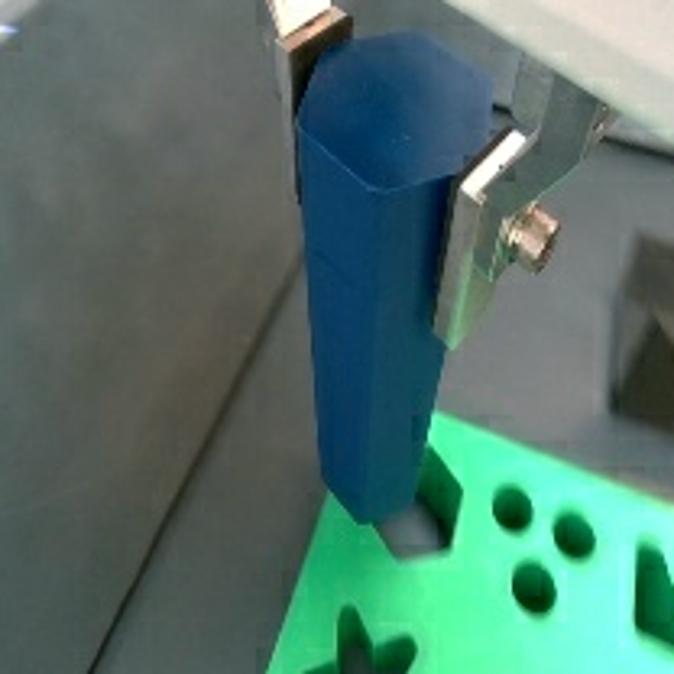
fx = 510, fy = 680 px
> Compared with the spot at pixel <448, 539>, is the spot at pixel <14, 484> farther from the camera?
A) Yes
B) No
B
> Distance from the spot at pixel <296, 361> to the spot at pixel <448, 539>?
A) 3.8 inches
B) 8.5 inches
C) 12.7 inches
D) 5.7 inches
D
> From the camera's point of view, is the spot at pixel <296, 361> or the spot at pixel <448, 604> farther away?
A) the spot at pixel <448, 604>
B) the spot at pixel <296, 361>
B
